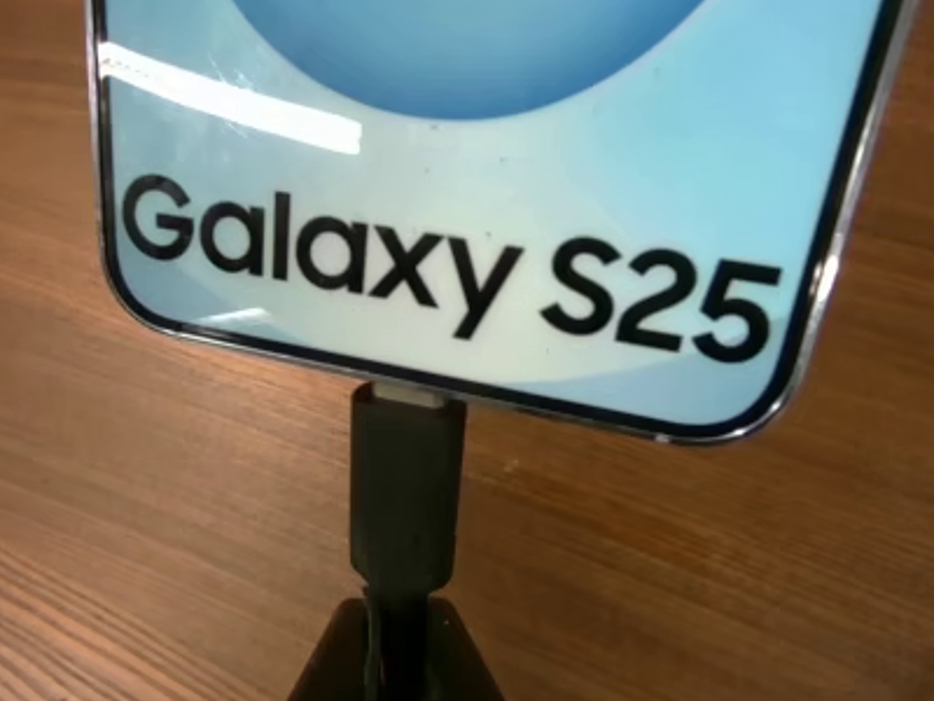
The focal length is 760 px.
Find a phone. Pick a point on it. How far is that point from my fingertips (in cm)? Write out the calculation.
Where the fingertips would meet: pixel (397, 633), depth ≈ 9.5 cm
Phone: pixel (482, 155), depth ≈ 6.3 cm
Forward = object depth − fingertip depth = 6.3 − 9.5 = -3.2 cm
Right of the fingertips ≈ 0.7 cm
Down from the fingertips ≈ -5.1 cm
Straight-line distance = √(forward² + right² + down²) = √((-3.2)² + 0.7² + (-5.1)²) = 6.1 cm
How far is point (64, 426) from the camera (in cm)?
39.1
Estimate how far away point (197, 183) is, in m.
0.070
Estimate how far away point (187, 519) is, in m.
0.360
